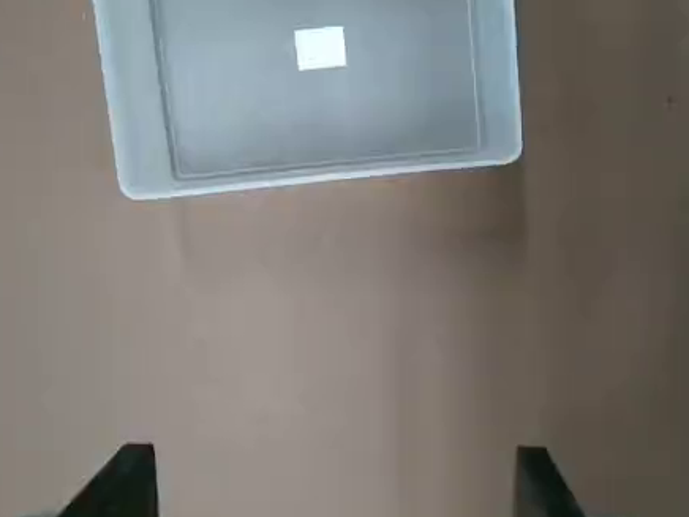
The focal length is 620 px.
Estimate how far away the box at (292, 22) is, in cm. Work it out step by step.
Actual size ≈ 32.2 cm
Edges: (97, 42), (513, 0)
Size in pixels = sqrt((513 - 97)^2 + (42 - 0)^2) = 418 px
Distance from the camera = focal length * actual size / size in pixels = 620 * 32.2 / 418 = 47.8 cm
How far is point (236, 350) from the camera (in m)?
0.609
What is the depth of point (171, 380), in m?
0.612
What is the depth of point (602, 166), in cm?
58.6
